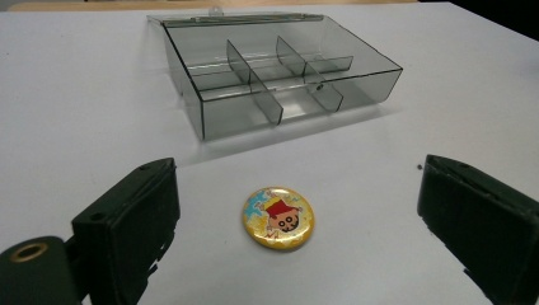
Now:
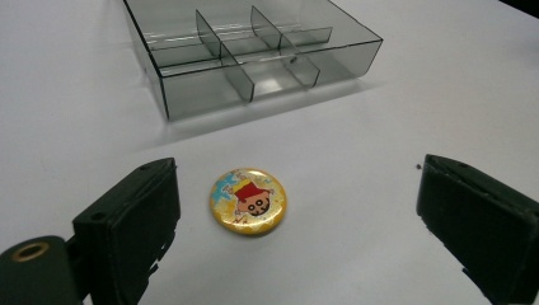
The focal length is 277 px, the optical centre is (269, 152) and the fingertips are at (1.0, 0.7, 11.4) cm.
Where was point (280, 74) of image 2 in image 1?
[305, 99]
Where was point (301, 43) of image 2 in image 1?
[323, 71]
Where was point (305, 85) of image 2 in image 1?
[328, 110]
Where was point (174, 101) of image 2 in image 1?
[210, 122]
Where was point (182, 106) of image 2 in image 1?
[215, 127]
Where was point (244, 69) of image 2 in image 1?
[273, 94]
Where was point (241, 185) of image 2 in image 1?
[271, 203]
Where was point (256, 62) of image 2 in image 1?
[284, 89]
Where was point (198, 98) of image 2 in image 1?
[232, 120]
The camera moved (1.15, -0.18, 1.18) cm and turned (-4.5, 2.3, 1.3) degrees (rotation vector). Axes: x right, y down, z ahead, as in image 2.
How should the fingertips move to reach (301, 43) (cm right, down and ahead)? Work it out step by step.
Same point in image 1: (323, 71)
Lens distortion: small, but the point shifts too little to triangulate reliably
Depth ≈ 27.1 cm
Right of the camera = (x - centre x) * depth / focal length = (301 - 269) * 27.1 / 277 = 3.1 cm
Down from the camera = (y - centre y) * depth / focal length = (43 - 152) * 27.1 / 277 = -10.7 cm
From the fingertips = (right, down, depth) - fingertips = (3.1, -10.7, 27.1) - (1.0, 0.7, 11.4) = (2.1, -11.4, 15.7) cm
Between the fingers? no
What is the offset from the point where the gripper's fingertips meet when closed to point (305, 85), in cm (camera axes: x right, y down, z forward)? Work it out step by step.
Same point in image 1: (328, 110)
Lens distortion: small
With the camera's turn undone = (328, 110) rotated by (4.5, -2.3, -1.3) degrees = (316, 87)
Disparity in x = 316 - 305 = 11 px
Pixels from centre = 316 - 269 = 47 px
Depth = (focal length * move right - pixels from centre * move ahead) / disparity = (277 * 1.15 - 47 * 1.18) / 11 = (318.55 - 55.46) / 11 = 263.09 / 11 = 23.9 cm
Right of the camera = (x - centre x) * depth / focal length = (305 - 269) * 23.9 / 277 = 3.1 cm
Down from the camera = (y - centre y) * depth / focal length = (85 - 152) * 23.9 / 277 = -5.8 cm
From the fingertips = (right, down, depth) - fingertips = (3.1, -5.8, 23.9) - (1.0, 0.7, 11.4) = (2.1, -6.5, 12.5) cm
Between the fingers? no
